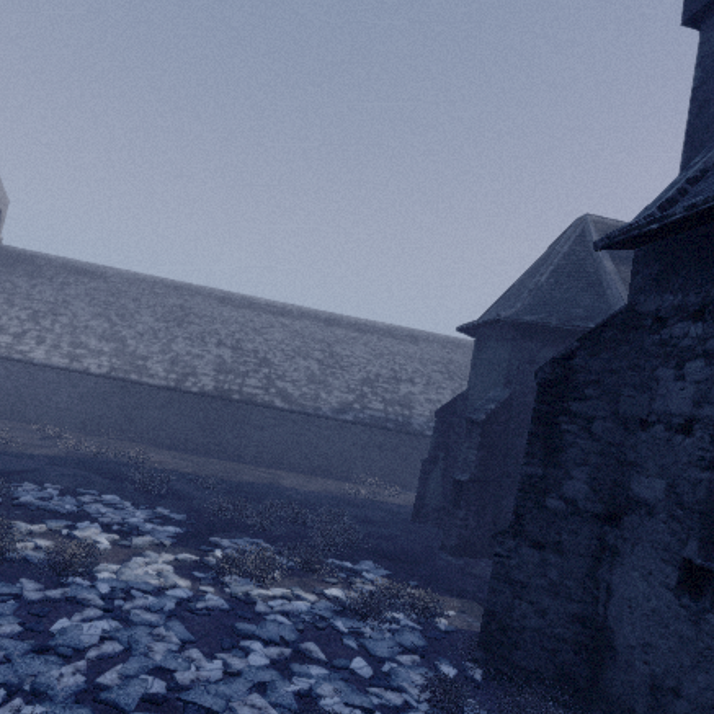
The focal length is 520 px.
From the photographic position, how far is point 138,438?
2468 centimetres

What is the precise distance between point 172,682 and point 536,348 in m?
13.4

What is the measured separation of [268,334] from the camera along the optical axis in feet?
99.2

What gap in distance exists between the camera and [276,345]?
29.6 m

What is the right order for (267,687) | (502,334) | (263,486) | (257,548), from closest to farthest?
(267,687)
(257,548)
(502,334)
(263,486)

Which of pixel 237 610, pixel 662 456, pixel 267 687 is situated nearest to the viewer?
pixel 267 687

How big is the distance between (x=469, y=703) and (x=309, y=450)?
1931 cm

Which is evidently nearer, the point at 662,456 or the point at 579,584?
the point at 662,456

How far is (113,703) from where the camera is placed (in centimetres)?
586

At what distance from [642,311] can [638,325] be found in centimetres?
24

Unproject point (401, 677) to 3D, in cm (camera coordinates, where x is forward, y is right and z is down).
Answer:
(792, 60, 471)

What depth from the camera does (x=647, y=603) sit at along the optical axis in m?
7.34

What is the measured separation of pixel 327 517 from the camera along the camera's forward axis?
16.0 metres

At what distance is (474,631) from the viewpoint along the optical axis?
1049 centimetres

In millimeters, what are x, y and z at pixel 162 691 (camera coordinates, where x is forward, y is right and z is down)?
(6300, -2391, 4073)

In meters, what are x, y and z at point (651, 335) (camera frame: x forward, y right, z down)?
(8.22, 4.34, -0.33)

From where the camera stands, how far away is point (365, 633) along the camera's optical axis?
9141 mm

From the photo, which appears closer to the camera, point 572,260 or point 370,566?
point 370,566

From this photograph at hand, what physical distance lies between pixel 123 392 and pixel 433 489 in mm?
15389

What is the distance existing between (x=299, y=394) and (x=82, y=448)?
1068cm

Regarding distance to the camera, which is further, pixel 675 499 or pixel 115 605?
pixel 115 605

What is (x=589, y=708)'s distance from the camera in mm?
7965

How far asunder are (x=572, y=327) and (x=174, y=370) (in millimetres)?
18610
